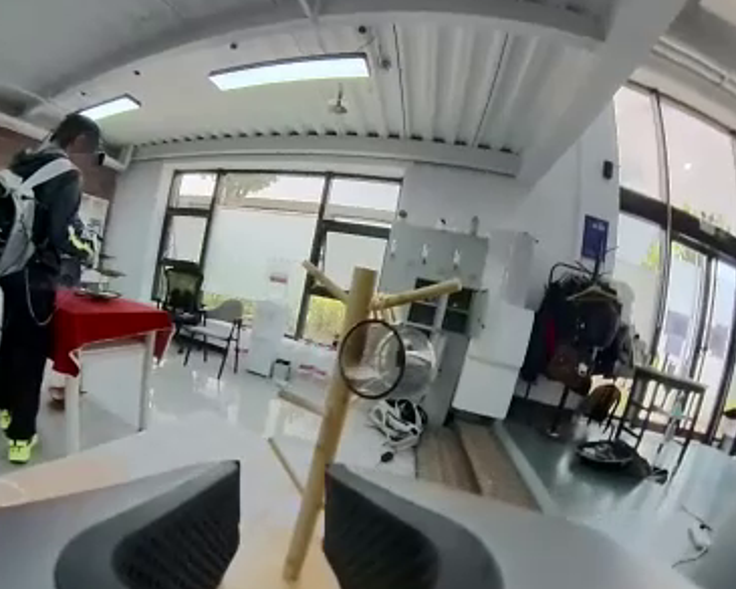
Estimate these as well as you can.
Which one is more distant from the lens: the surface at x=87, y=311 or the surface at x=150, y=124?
The surface at x=150, y=124

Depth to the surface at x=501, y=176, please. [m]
3.23 metres

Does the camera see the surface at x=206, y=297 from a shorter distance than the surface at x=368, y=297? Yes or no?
No

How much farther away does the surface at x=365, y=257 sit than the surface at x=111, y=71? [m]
1.98 metres

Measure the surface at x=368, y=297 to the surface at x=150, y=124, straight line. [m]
4.58 metres

